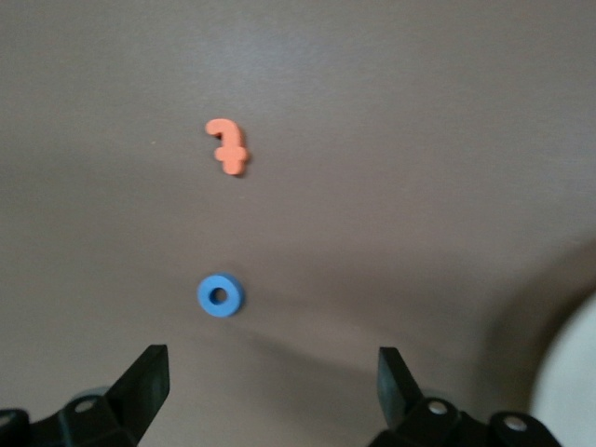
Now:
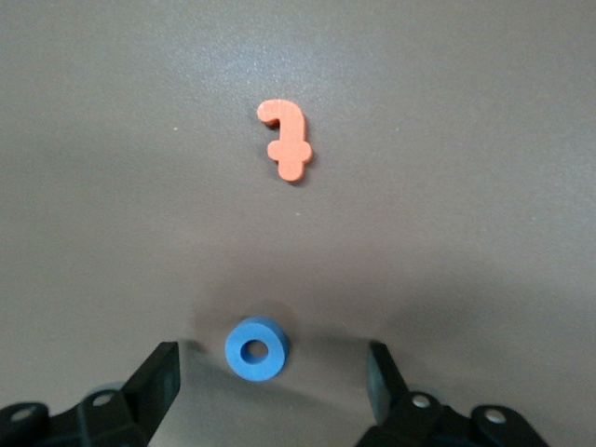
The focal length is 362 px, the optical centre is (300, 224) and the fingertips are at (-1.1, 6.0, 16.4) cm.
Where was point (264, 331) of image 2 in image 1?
[225, 282]
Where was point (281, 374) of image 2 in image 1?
[240, 311]
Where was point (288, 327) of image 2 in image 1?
[243, 278]
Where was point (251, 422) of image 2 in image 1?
[221, 347]
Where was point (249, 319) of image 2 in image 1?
[213, 274]
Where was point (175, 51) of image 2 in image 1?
[147, 83]
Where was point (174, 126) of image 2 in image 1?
[152, 140]
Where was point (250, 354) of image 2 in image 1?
[215, 297]
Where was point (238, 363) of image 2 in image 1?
[207, 304]
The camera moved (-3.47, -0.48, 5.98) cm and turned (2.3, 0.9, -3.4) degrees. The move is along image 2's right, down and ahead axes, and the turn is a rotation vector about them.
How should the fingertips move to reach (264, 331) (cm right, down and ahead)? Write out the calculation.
Same point in image 1: (225, 282)
Lens distortion: small
Without the rotation = (225, 282) rotated by (-2.3, -0.9, 3.4) degrees = (215, 292)
Disparity in x = 215 - 264 = -49 px
Pixels from centre = 215 - 300 = -85 px
Depth = (focal length × move right - pixels from centre × move ahead) / disparity = (362 × (-3.47) - (-85) × 5.98) / (-49) = (-1256.14 - (-508.3)) / (-49) = -747.84 / (-49) = 15.3 cm
Right of the camera = (x - centre x) × depth / focal length = (264 - 300) × 15.3 / 362 = -1.5 cm
Down from the camera = (y - centre y) × depth / focal length = (331 - 224) × 15.3 / 362 = 4.5 cm
From the fingertips = (right, down, depth) - fingertips = (-1.5, 4.5, 15.3) - (-1.1, 6.0, 16.4) = (-0.4, -1.5, -1.1) cm
If I closed now, would that point be between the fingertips? maybe
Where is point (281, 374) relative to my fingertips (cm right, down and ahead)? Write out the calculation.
Same point in image 1: (240, 311)
Lens distortion: small
Without the rotation = (240, 311) rotated by (-2.3, -0.9, 3.4) degrees = (228, 323)
Disparity in x = 228 - 281 = -53 px
Pixels from centre = 228 - 300 = -72 px
Depth = (focal length × move right - pixels from centre × move ahead) / disparity = (362 × (-3.47) - (-72) × 5.98) / (-53) = (-1256.14 - (-430.56)) / (-53) = -825.58 / (-53) = 15.6 cm
Right of the camera = (x - centre x) × depth / focal length = (281 - 300) × 15.6 / 362 = -0.8 cm
Down from the camera = (y - centre y) × depth / focal length = (374 - 224) × 15.6 / 362 = 6.5 cm
From the fingertips = (right, down, depth) - fingertips = (-0.8, 6.5, 15.6) - (-1.1, 6.0, 16.4) = (0.3, 0.5, -0.8) cm
If I closed now, would that point be between the fingertips? yes
